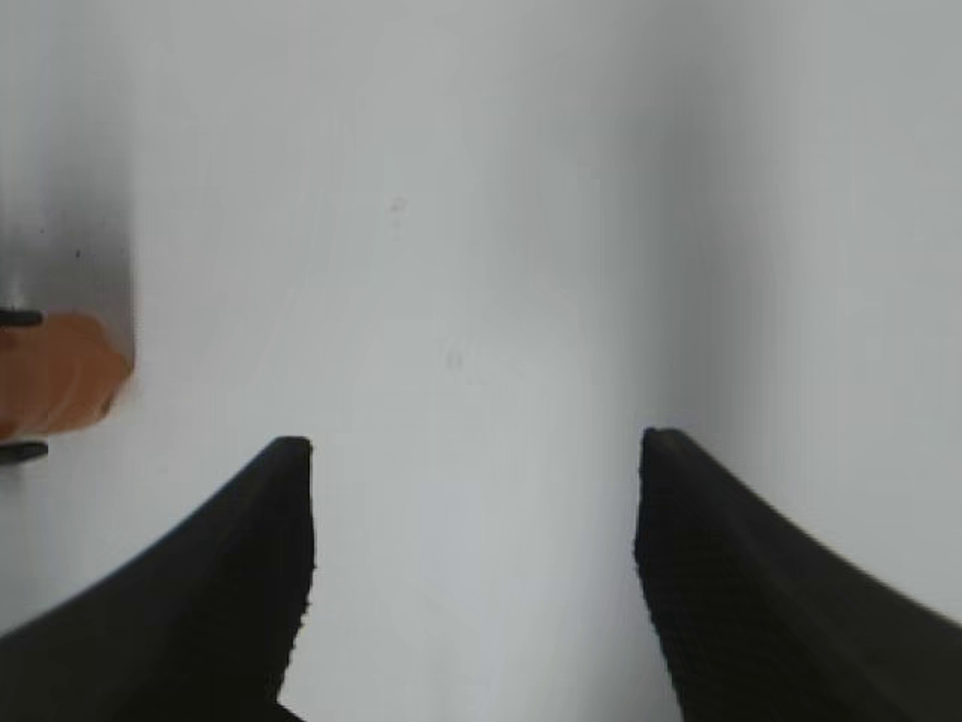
how much distance between gripper fingers and the orange bottle @ (53, 375)
Answer: 298 millimeters
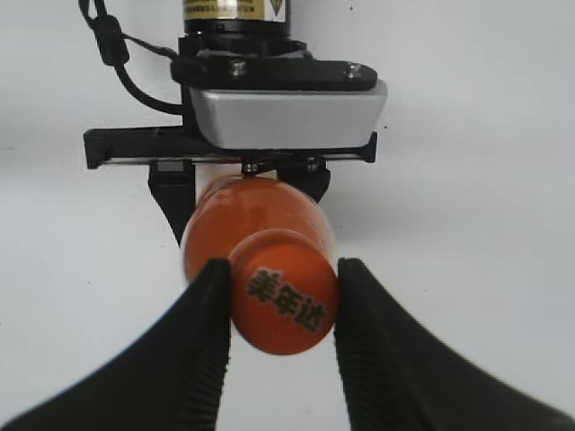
how much distance between gripper fingers and the orange cap @ (285, 303)
Answer: 14 millimeters
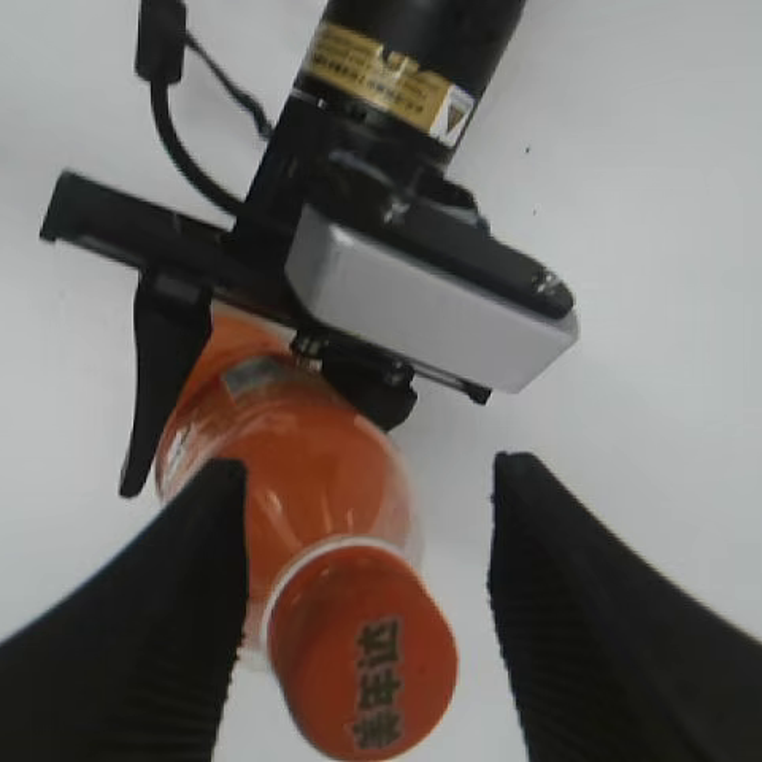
how much distance between gripper fingers and the cap @ (362, 650)
Answer: 19 millimeters
